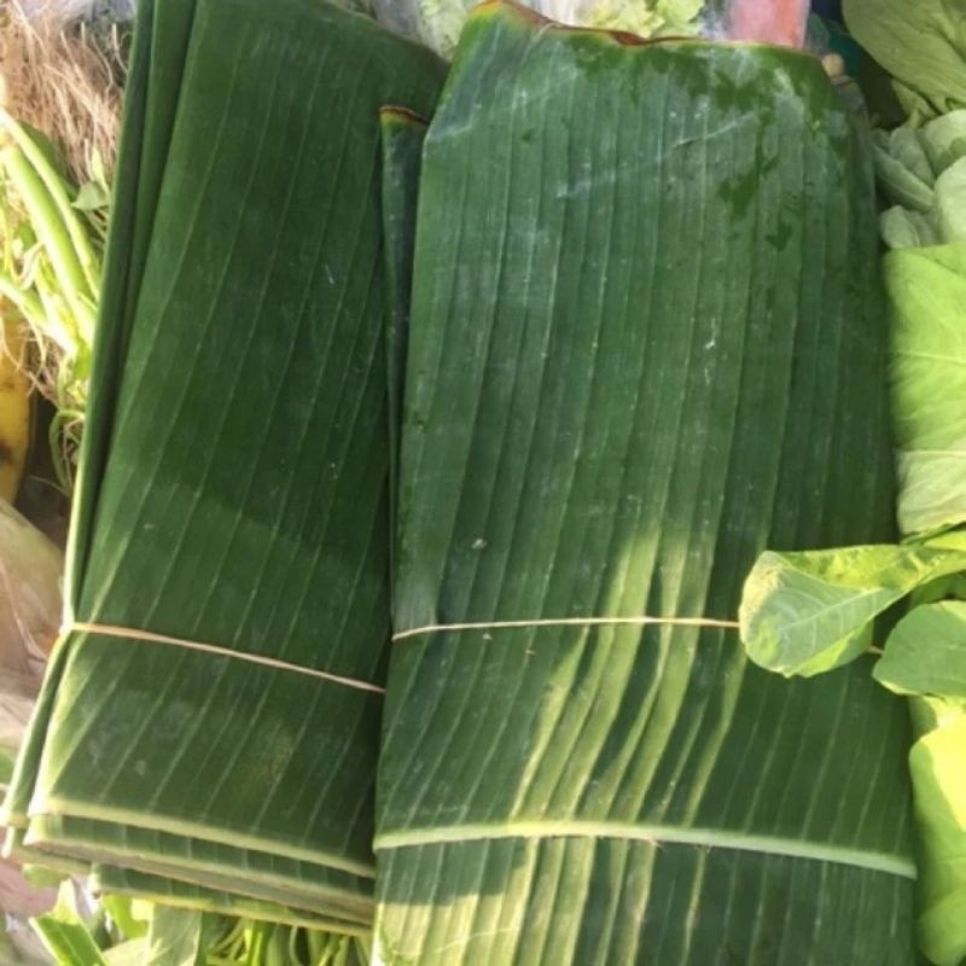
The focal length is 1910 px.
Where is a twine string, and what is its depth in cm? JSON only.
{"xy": [569, 623], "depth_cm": 89.9}
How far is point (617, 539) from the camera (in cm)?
90.6
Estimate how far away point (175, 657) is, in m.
0.900
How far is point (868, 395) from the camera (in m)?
0.924
